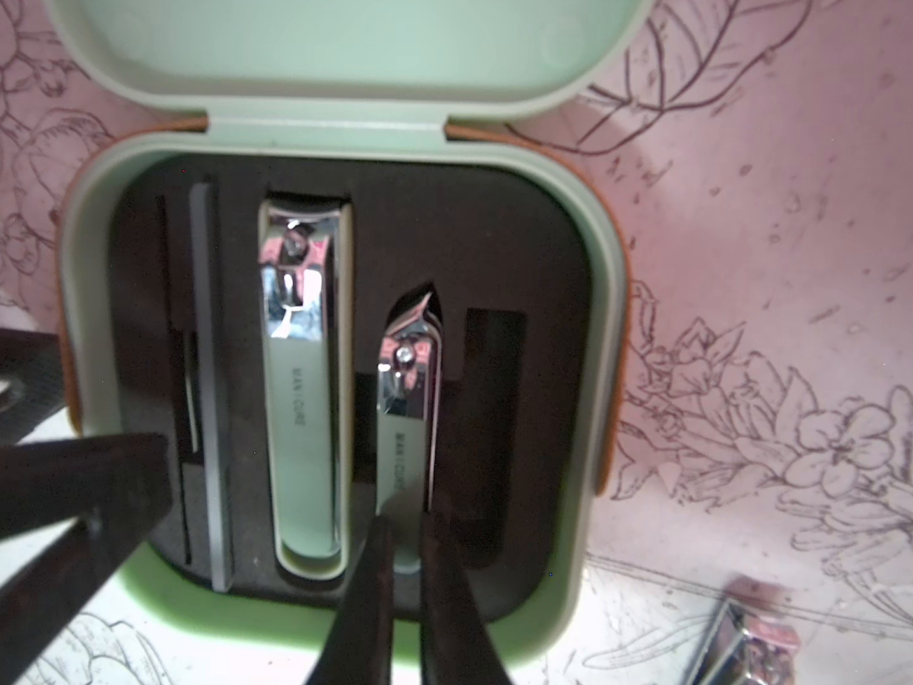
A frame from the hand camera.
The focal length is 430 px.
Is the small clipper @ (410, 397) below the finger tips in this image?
No.
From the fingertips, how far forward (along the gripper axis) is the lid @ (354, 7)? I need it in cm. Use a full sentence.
The remaining forward travel before the fingers are even with the lid @ (354, 7) is 3.2cm.
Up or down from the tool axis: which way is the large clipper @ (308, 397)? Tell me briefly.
It's up in the gripper's frame.
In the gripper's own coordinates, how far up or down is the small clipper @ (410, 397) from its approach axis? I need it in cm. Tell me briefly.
Shift 3.1cm up.
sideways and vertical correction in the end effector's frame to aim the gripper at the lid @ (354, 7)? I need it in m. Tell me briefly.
Shift 0.011m to the left and 0.097m up.
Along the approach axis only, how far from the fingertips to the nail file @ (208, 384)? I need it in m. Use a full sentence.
Measured along the approach axis, the fingertips are short of the nail file @ (208, 384) by 0.011m.
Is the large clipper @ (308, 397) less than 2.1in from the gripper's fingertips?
yes
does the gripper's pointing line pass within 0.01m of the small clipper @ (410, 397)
no
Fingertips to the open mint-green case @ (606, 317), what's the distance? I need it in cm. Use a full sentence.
The open mint-green case @ (606, 317) is located 6.1cm from the end effector's fingertips.
